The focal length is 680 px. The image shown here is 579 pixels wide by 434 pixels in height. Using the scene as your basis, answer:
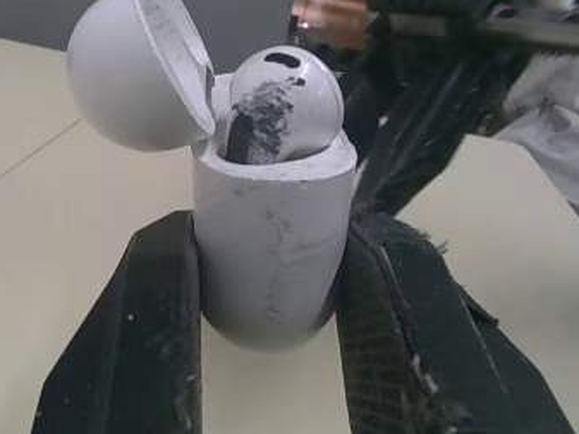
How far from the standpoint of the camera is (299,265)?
0.082 meters

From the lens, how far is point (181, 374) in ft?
0.210

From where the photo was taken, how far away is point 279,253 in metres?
0.080

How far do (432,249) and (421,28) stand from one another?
135 mm

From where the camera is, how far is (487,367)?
66 millimetres

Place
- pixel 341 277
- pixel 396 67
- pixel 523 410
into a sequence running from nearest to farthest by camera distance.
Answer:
pixel 523 410
pixel 341 277
pixel 396 67

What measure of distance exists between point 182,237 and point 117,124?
16 mm

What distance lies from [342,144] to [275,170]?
1.1cm

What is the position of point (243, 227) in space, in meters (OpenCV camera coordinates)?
(-0.005, 0.001, 0.079)

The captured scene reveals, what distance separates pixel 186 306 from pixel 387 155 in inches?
5.07

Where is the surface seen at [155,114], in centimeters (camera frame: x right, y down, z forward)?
(-1.5, -1.2, 7.6)

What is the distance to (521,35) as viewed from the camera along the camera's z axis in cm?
19.3

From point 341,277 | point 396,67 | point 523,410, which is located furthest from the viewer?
point 396,67

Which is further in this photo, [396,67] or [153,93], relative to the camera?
[396,67]

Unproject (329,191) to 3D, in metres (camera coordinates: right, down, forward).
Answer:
(0.004, -0.003, 0.079)

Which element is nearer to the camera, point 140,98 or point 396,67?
point 140,98

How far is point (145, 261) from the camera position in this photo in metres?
0.078

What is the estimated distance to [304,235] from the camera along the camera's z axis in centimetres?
8.0

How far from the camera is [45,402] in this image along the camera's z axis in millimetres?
63

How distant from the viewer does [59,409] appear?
6.2 centimetres

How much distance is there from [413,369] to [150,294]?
0.091 ft

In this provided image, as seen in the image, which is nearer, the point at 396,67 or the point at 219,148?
the point at 219,148

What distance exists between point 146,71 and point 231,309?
0.104 ft
